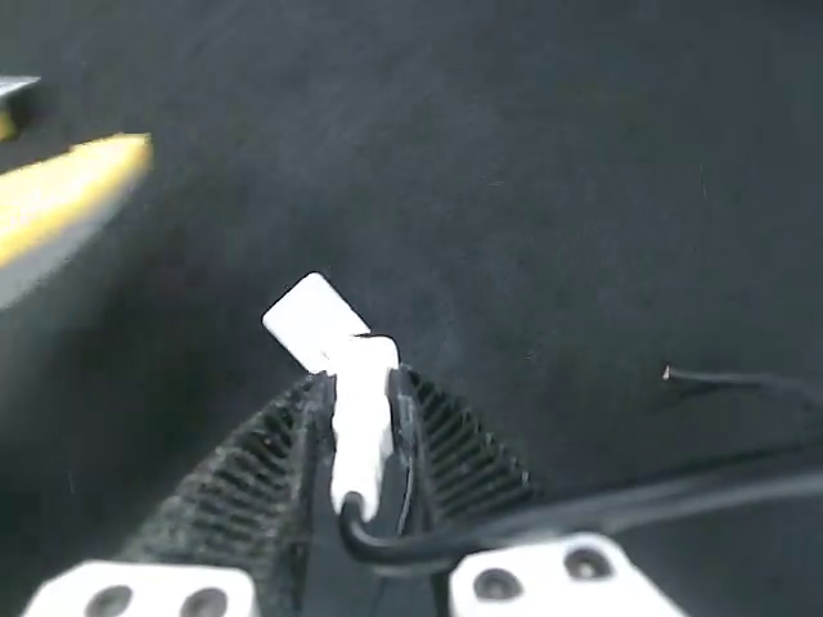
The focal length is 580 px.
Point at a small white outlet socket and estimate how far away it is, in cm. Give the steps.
Pixel: (306, 316)
Opposite edges: (289, 352), (342, 298)
Apparent size = √((342 - 289)² + (352 - 298)²) = 76 px
True size ≈ 3.3 cm
Distance = focal length · true size / apparent size = 580 · 3.3 / 76 = 25.2 cm
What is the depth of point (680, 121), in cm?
29.0
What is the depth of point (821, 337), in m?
0.288
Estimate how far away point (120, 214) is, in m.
0.258
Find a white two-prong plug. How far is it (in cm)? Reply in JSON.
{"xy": [361, 418], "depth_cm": 12.2}
